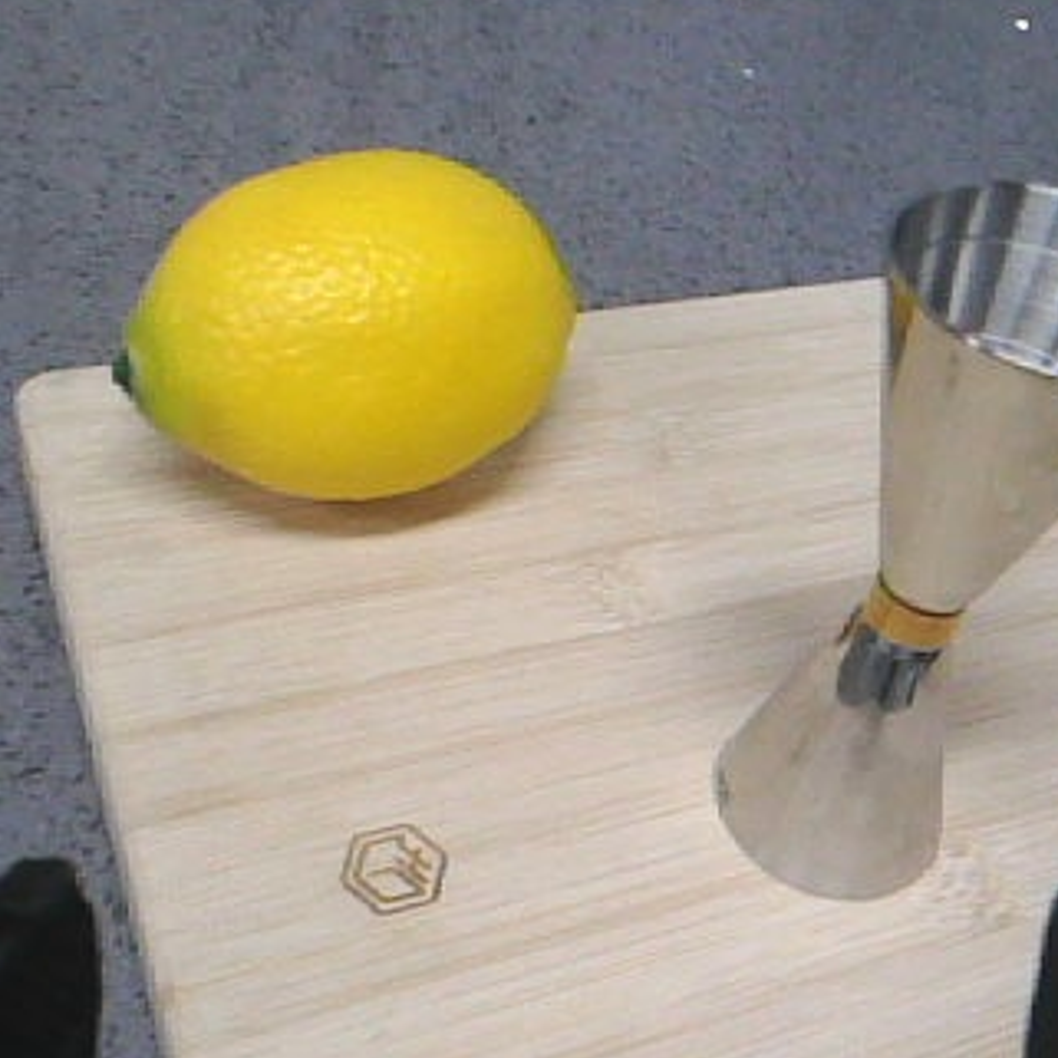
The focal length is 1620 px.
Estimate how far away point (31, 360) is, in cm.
37.4
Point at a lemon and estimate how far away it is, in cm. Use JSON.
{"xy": [354, 321], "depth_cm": 28.7}
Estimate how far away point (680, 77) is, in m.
0.53
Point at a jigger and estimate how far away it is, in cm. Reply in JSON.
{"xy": [1049, 324], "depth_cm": 22.9}
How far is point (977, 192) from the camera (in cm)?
22.3
